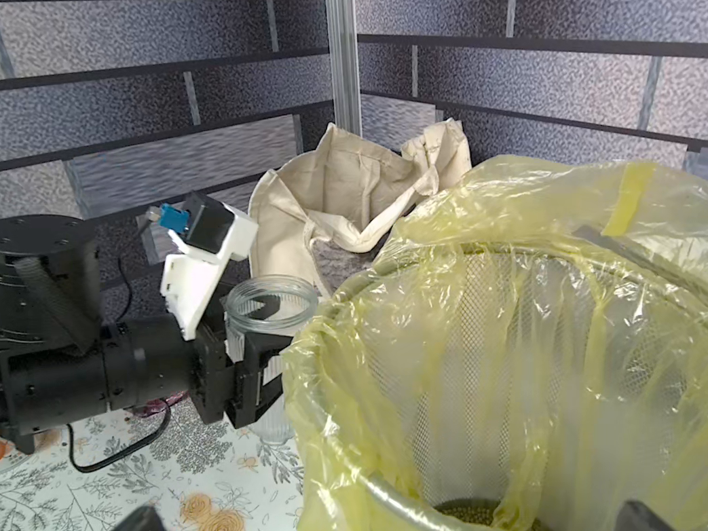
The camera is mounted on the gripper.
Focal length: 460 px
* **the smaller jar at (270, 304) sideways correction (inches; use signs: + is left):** 3.9
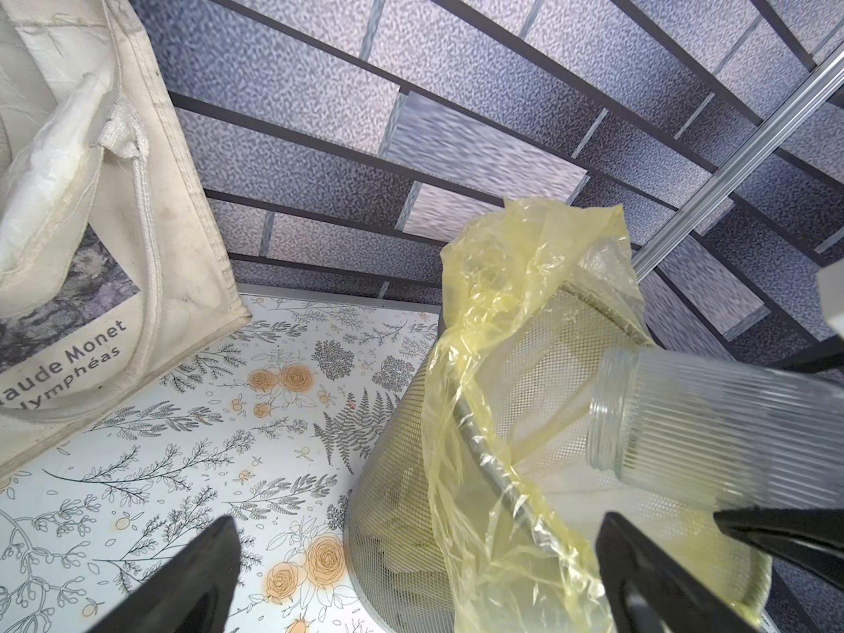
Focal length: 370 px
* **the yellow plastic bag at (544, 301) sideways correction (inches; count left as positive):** -2.6
